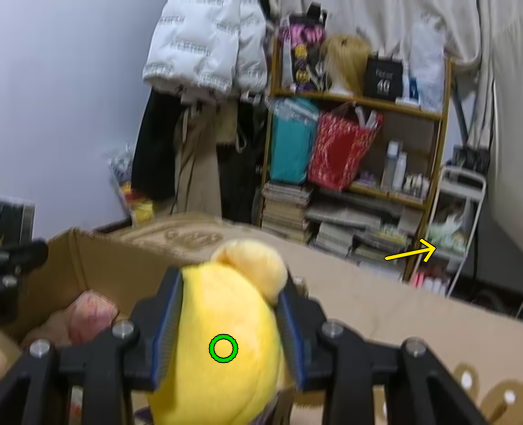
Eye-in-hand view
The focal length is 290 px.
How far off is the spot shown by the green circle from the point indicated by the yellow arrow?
Roughly 106.0 centimetres.
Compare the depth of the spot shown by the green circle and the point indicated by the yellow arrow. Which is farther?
The point indicated by the yellow arrow is deeper.
